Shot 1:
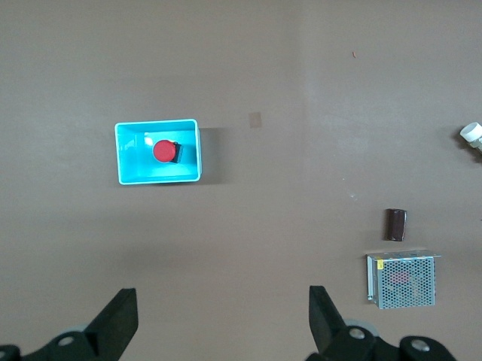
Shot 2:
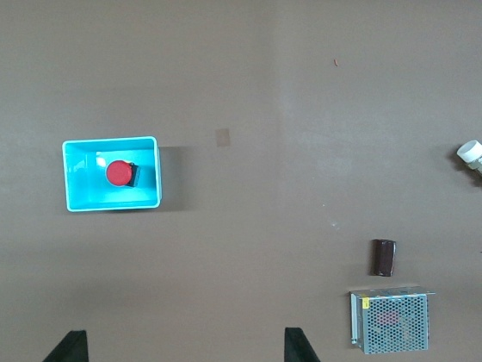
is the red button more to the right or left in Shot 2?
left
